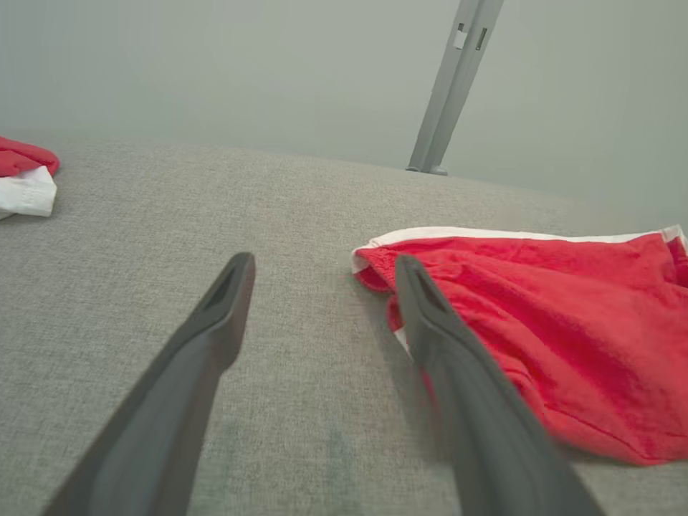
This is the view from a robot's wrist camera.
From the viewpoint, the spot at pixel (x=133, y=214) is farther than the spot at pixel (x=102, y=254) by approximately 3.4 cm.
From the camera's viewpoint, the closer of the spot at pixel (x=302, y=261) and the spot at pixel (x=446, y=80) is the spot at pixel (x=302, y=261).
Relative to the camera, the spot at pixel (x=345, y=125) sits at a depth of 66.8 cm.
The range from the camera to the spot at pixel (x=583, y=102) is 68.3 cm.
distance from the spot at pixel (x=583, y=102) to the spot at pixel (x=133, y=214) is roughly 79.9 cm
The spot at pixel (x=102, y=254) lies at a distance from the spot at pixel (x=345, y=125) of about 54.9 cm.
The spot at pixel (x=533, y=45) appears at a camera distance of 61.3 cm.
